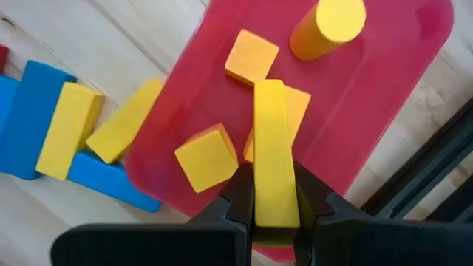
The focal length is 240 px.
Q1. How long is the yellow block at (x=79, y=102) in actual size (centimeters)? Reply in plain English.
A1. It's about 7.6 cm long.

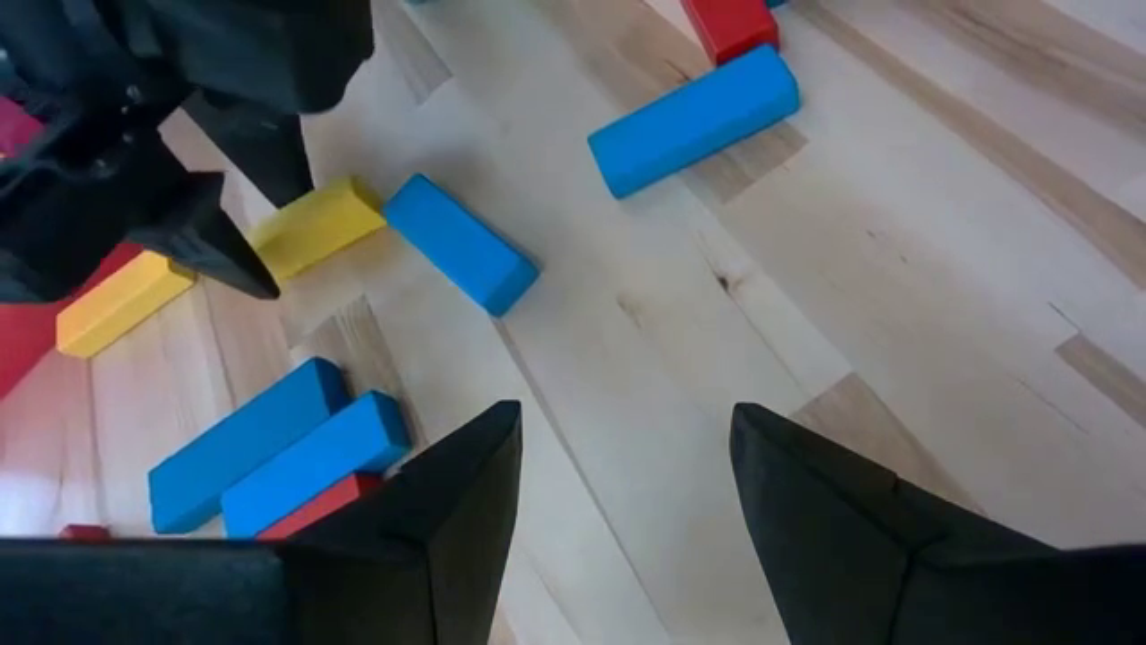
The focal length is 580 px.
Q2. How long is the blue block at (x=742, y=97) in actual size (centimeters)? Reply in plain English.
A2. It's about 7.4 cm long.

